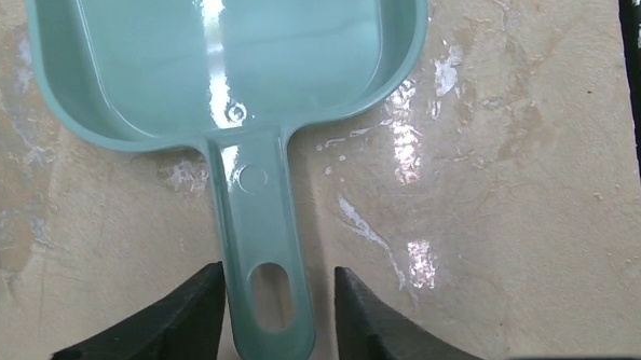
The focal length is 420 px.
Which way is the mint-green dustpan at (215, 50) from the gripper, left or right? left
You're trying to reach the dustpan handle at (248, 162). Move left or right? left
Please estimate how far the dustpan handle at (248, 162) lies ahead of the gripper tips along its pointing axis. 0.028m
